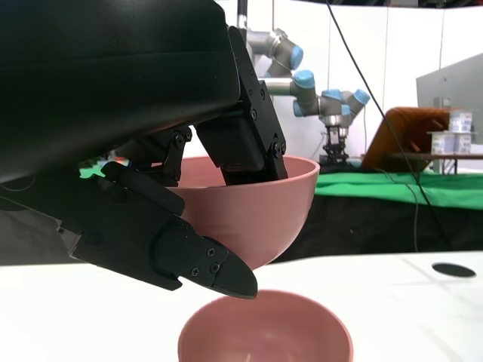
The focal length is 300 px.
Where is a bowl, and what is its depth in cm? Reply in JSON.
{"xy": [281, 326], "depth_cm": 25.4}
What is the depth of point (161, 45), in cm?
6.8
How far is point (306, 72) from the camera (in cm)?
110.1
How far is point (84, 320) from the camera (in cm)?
34.8
